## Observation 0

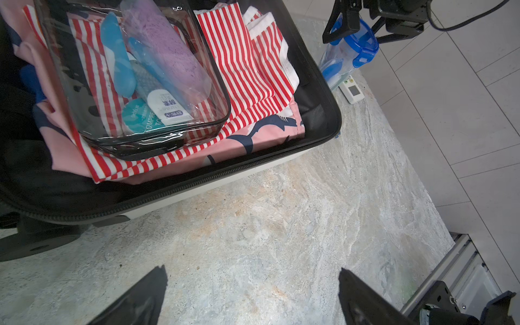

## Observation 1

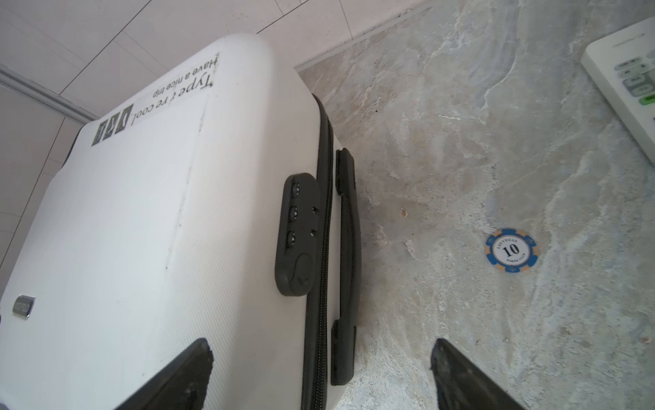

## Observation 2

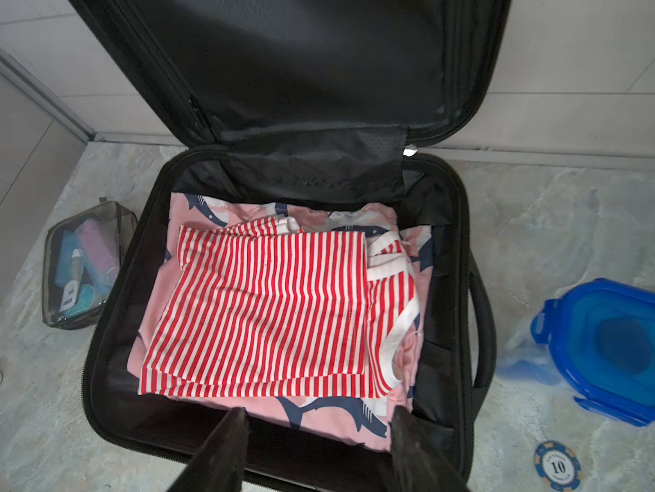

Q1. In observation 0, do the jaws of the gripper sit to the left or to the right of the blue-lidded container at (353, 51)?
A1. left

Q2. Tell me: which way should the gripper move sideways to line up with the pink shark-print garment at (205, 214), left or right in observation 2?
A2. left

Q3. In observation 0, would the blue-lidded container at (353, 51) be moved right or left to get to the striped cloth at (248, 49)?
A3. left

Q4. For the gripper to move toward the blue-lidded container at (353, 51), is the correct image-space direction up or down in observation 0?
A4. up

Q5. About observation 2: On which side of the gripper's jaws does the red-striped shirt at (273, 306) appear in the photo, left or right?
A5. left

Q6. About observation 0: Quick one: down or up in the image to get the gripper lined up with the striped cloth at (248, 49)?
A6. up

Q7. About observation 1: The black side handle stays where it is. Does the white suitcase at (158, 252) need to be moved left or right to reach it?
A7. right

